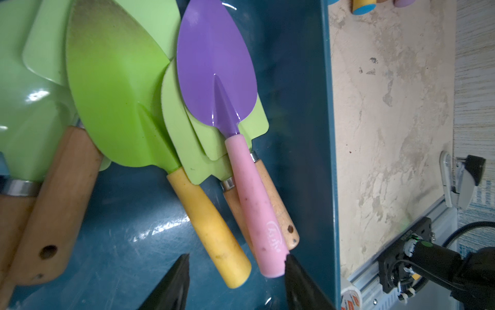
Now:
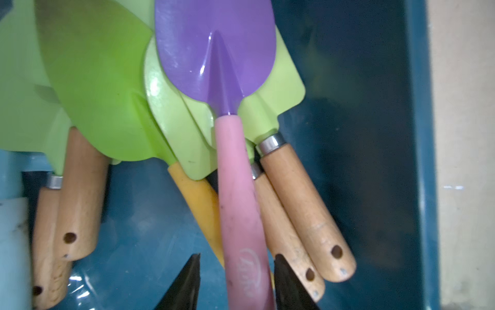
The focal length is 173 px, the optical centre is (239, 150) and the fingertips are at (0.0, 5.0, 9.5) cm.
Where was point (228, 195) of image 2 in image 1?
[250, 188]
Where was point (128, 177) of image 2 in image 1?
[111, 186]
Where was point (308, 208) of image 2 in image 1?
[274, 201]
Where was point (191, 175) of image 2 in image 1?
[192, 180]
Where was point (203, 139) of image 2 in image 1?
[202, 151]
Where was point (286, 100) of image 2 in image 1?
[256, 130]
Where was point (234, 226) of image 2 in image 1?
[259, 209]
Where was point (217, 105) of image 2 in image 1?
[225, 126]
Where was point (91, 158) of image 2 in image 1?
[92, 161]
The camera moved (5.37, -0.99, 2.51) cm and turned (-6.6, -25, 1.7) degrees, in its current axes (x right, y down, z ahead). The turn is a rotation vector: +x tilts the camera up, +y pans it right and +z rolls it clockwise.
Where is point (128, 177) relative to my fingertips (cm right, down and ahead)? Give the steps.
Same point in image 1: (111, 186)
Lens distortion: small
With the camera's turn undone = (111, 186) rotated by (6.6, 25, -1.7) degrees = (205, 163)
Parallax in x = 205 − 128 = 77 px
Pixels from centre = 205 − 239 = -34 px
Depth = (focal length × move right − pixels from centre × move ahead) / parallax = (173 × 5.37 − (-34) × 2.51) / 77 = (929.01 − (-85.34)) / 77 = 1014.35 / 77 = 13.2 cm
Right of the camera = (x − centre x) × depth / focal length = (128 − 239) × 13.2 / 173 = -8.5 cm
Down from the camera = (y − centre y) × depth / focal length = (177 − 150) × 13.2 / 173 = 2.1 cm
Offset = (right, down, depth) − fingertips = (-8.5, 2.1, 13.2) − (0.0, 5.0, 9.5) = (-8.5, -2.9, 3.7) cm
Is that point where the fingertips would close? no
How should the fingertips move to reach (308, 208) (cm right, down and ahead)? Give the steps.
Same point in image 1: (274, 201)
Lens distortion: small
With the camera's turn undone = (274, 201) rotated by (6.6, 25, -1.7) degrees = (366, 186)
Parallax in x = 366 − 308 = 58 px
Pixels from centre = 366 − 239 = 127 px
Depth = (focal length × move right − pixels from centre × move ahead) / parallax = (173 × 5.37 − 127 × 2.51) / 58 = (929.01 − 318.77) / 58 = 610.24 / 58 = 10.5 cm
Right of the camera ≈ 4.2 cm
Down from the camera ≈ 3.3 cm
Offset = (right, down, depth) − fingertips = (4.2, 3.3, 10.5) − (0.0, 5.0, 9.5) = (4.2, -1.7, 1.0) cm
Is that point where the fingertips would close? no
